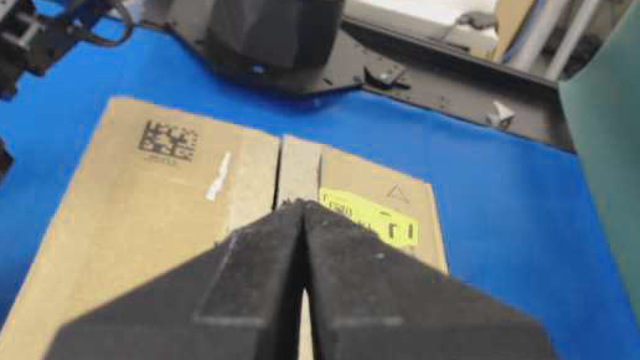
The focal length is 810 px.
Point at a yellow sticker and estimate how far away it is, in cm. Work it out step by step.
Pixel: (400, 230)
Endpoints: (319, 197), (419, 239)
Apparent size = sqrt((419 - 319)**2 + (239 - 197)**2) = 108 px
Actual size ~ 6.2 cm
Depth = focal length * actual size / apparent size = 810 * 6.2 / 108 = 46.5 cm
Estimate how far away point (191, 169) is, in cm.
43.7
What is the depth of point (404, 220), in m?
0.466
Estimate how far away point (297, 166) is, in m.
0.466
